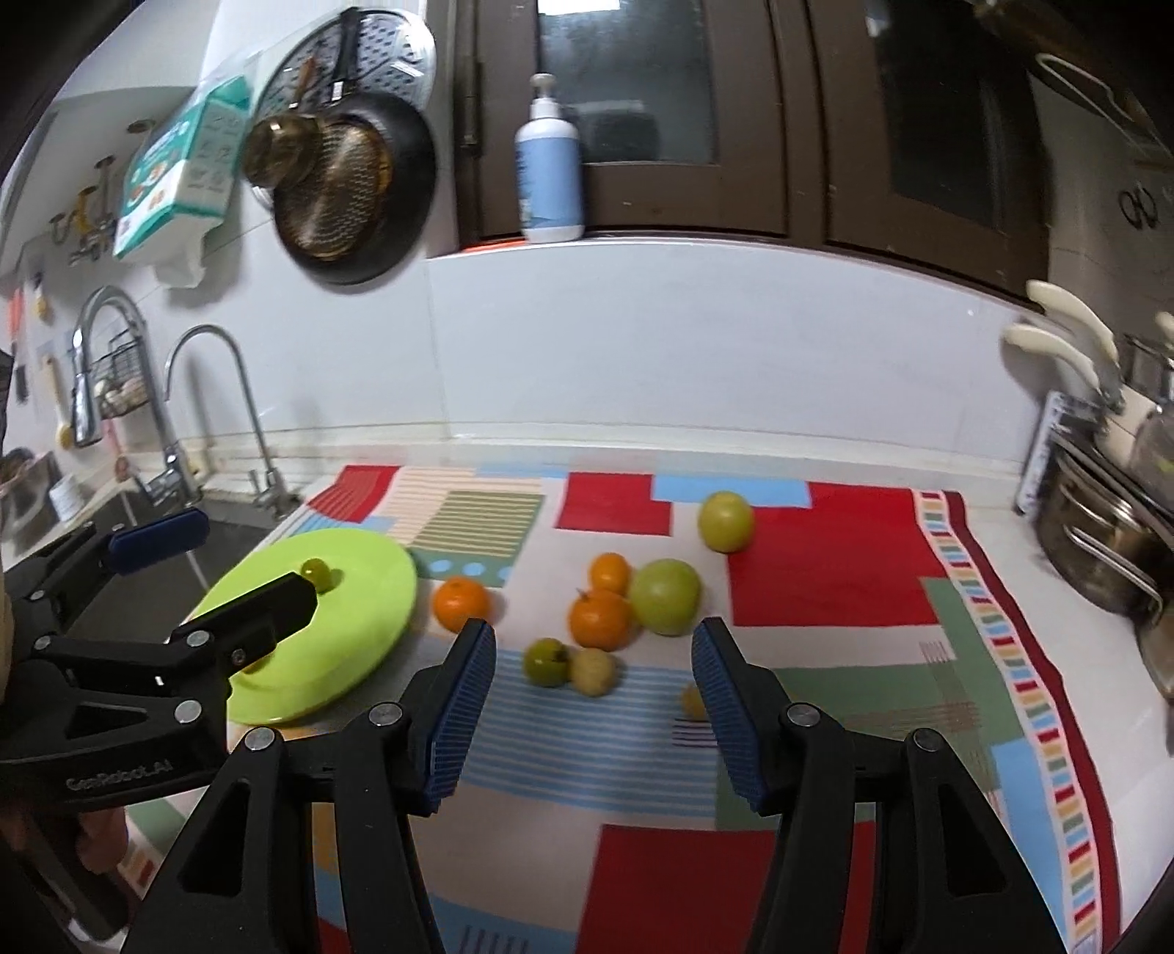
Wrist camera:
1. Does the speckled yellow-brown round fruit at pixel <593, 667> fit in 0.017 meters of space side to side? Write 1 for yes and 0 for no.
0
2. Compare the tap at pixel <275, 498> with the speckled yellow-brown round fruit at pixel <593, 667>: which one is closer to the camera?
The speckled yellow-brown round fruit is closer.
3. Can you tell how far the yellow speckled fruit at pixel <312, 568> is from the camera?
Maybe 0.316 meters.
